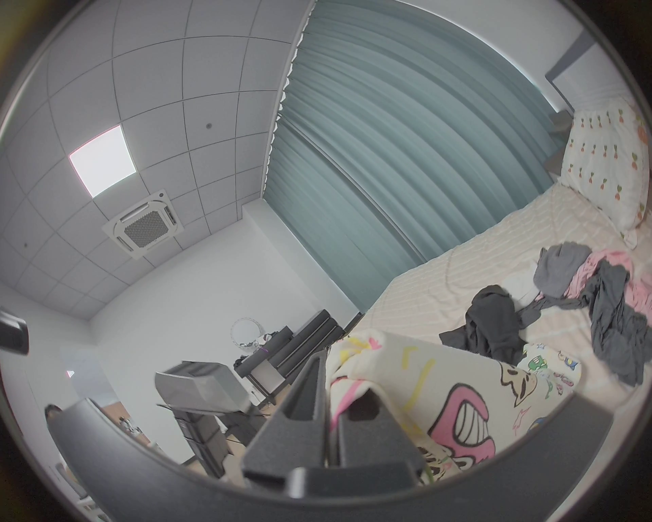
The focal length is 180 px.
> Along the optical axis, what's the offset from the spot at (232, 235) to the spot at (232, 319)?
Roughly -0.60m.
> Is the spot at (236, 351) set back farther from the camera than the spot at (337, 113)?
yep
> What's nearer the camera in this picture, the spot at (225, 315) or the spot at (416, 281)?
Looks like the spot at (416, 281).
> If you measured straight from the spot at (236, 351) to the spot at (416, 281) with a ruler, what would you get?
Estimated: 2.74m.
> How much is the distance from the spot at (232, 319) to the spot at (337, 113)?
Roughly 3.16m in a straight line.
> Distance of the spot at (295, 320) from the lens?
Its depth is about 2.97m.
